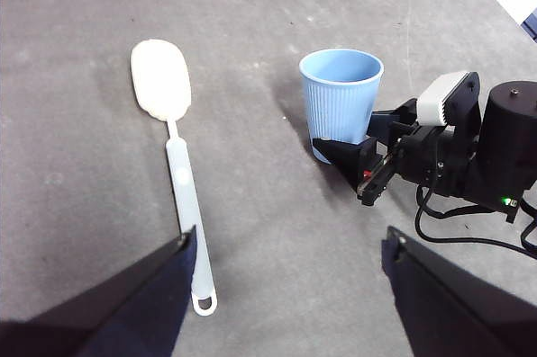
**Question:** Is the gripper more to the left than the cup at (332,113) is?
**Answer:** Yes.

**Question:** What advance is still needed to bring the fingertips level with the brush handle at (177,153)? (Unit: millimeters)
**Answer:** Roughly 262 millimeters.

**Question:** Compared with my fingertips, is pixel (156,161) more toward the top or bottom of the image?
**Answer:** Top.

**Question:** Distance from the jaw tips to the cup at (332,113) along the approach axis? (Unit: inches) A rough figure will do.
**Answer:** Roughly 12 inches.

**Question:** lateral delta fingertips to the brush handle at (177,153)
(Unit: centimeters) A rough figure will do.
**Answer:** Left 11 centimeters.

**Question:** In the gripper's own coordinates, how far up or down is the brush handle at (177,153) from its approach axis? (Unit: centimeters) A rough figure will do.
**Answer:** Down 6 centimeters.

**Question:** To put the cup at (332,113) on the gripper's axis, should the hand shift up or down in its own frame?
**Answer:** Down.

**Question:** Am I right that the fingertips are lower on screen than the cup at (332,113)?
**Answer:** Yes.

